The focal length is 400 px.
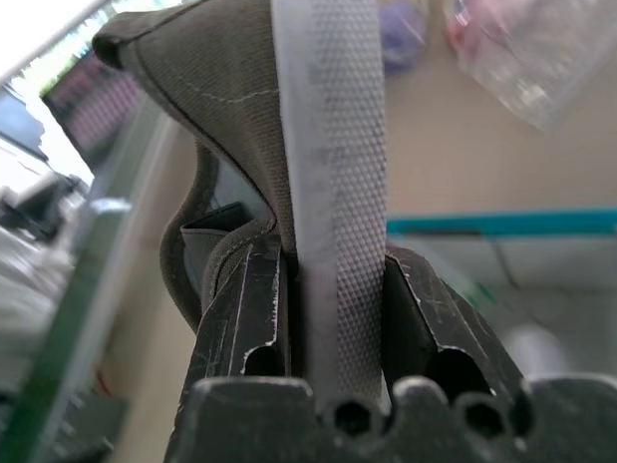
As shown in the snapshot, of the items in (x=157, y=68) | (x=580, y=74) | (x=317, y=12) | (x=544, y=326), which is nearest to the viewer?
(x=317, y=12)

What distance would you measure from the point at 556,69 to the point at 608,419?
1.062 ft

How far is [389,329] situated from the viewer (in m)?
0.074

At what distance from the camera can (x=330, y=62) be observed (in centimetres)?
6.5

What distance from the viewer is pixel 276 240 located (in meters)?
0.084

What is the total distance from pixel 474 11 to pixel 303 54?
0.333 meters

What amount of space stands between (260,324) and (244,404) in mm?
12

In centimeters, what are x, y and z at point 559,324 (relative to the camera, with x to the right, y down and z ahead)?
(14.4, 5.3, 22.6)

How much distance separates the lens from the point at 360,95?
67mm

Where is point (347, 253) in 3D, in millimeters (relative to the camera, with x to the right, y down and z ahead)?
(7, 4, 72)

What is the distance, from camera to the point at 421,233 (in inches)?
8.44

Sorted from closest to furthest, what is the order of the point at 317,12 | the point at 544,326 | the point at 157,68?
the point at 317,12 < the point at 157,68 < the point at 544,326

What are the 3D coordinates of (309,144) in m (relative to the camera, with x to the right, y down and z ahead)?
(0.000, -0.015, 0.066)

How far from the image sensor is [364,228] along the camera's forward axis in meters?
0.072

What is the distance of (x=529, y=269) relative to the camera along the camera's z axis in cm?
22.1

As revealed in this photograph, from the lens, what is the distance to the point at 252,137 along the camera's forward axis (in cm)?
8.2

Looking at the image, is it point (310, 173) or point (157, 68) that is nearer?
point (310, 173)

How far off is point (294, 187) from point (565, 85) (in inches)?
12.62

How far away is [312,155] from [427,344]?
0.036 meters

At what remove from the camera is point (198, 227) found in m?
0.139

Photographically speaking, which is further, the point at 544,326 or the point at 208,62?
the point at 544,326
